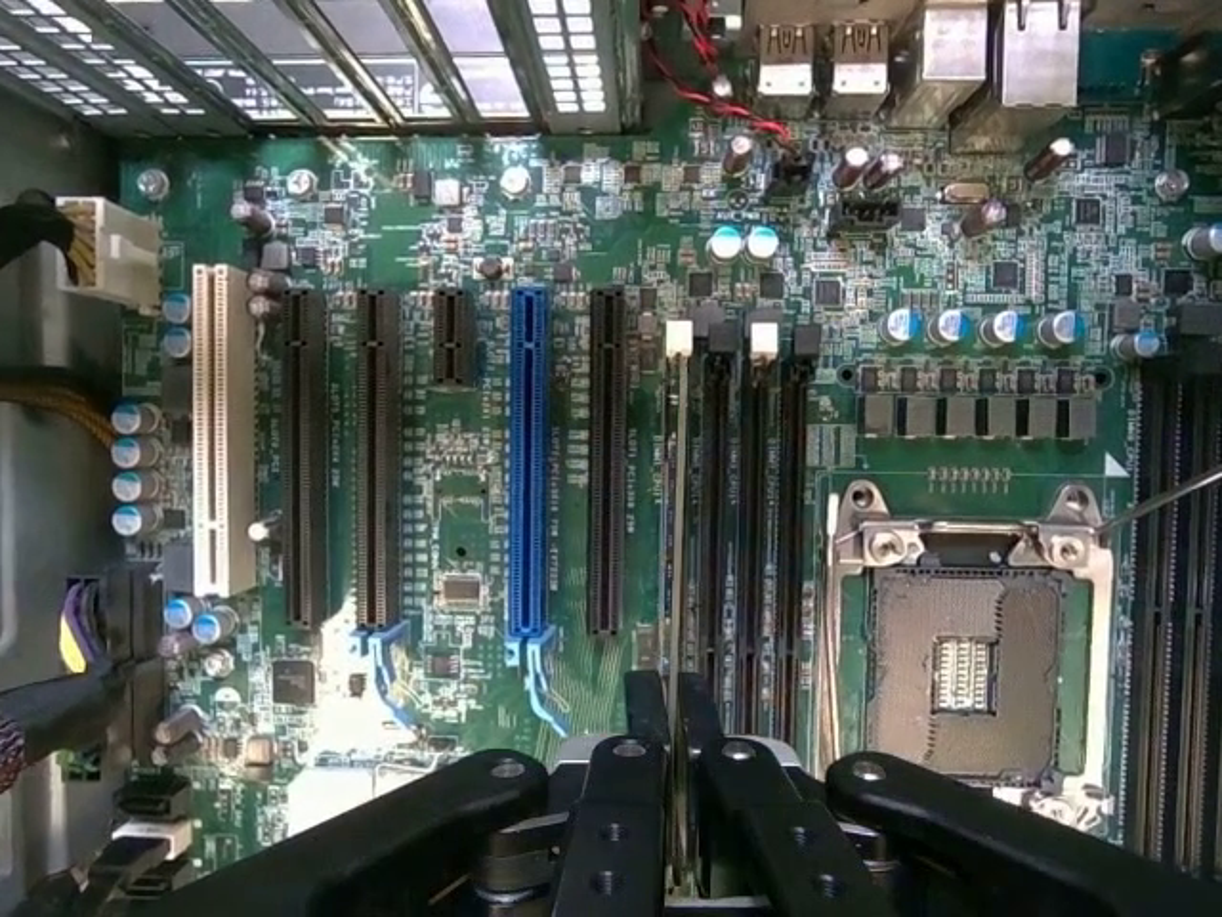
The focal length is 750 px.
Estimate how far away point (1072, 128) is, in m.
0.19
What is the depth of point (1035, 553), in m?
0.20
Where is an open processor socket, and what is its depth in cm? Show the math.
Location: (967, 669)
Edges: (818, 651), (1110, 656)
Size in pixels = √((1110 - 818)² + (656 - 651)²) = 292 px
Physical size ≈ 7.7 cm
Distance from the camera = focal length · physical size / size in pixels = 750 · 7.7 / 292 = 19.8 cm
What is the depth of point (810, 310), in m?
0.20
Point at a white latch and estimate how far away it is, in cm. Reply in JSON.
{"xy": [678, 339], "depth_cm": 18.1}
